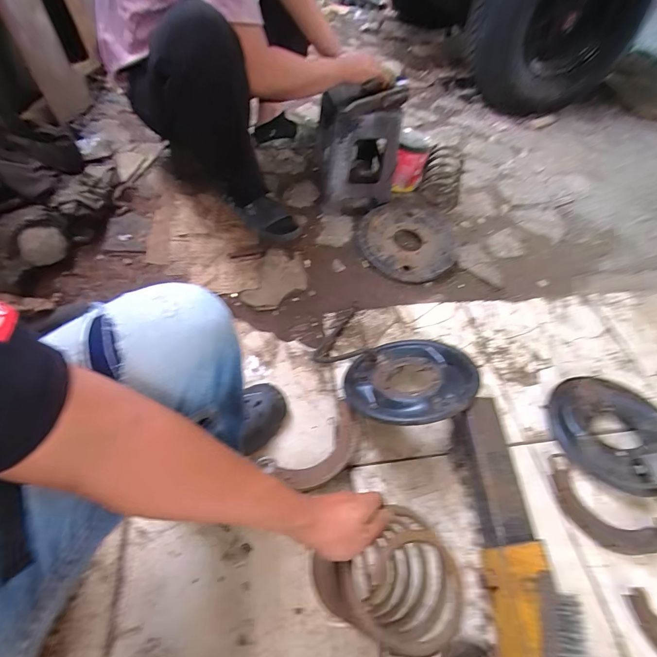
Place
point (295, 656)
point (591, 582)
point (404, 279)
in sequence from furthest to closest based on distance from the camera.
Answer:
point (404, 279), point (591, 582), point (295, 656)

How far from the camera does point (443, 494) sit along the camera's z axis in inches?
27.58

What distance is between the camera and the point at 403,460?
73.2cm

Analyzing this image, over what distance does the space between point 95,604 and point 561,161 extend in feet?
6.48

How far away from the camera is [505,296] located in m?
1.02

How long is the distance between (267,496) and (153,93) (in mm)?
810

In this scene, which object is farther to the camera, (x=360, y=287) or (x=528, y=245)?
(x=528, y=245)

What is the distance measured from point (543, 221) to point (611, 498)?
3.001 ft

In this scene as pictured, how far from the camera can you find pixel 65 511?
301 millimetres

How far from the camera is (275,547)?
62.0 centimetres

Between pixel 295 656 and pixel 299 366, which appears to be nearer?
pixel 295 656

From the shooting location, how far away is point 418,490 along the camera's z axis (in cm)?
70.1

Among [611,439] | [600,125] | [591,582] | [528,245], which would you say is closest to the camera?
[591,582]

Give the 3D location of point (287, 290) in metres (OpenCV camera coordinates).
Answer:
(-0.110, -0.102, 0.951)

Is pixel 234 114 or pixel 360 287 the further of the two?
pixel 360 287

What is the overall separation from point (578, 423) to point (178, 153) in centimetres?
142.1

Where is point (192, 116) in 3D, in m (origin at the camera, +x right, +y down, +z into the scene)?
(-0.277, -0.431, 0.725)

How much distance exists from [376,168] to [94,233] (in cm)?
94.3

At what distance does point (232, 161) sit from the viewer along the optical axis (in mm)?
858

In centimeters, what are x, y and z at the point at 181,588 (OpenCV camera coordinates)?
(-24.0, 42.2, 57.9)

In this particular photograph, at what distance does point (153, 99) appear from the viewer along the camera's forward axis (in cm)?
74.0

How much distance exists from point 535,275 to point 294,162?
88.9 centimetres

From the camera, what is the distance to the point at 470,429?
0.62 meters
